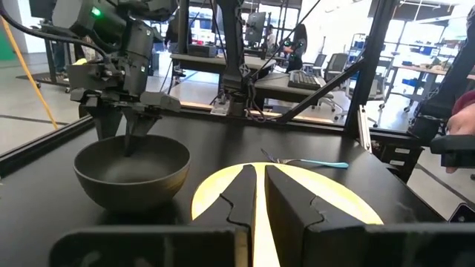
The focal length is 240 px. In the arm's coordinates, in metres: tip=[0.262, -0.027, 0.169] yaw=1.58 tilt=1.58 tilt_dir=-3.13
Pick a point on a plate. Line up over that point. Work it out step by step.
Plate: at (335, 192)
Going straight down, the gripper lands: below the image
Gap right in the image ≈ 0.167 m
Gap up in the image ≈ 0.254 m
Image right, in the arm's axes = (cos(yaw), sin(yaw)) = (cos(1.58), sin(1.58)) = (-0.009, 1.000)
Image up, in the arm's axes = (-sin(yaw), cos(yaw)) = (-1.000, -0.009)
Move = gap right × image right + gap up × image up = 0.167 × (-0.009, 1.000) + 0.254 × (-1.000, -0.009) = (-0.256, 0.165) m
Target = tip + move = (0.262, -0.027) + (-0.256, 0.165) = (0.006, 0.138) m
Length of the move = √((-0.256)² + 0.165²) = 0.305 m
Lined up before the move (within 0.02 m)? 0.305 ≥ 0.02, so no
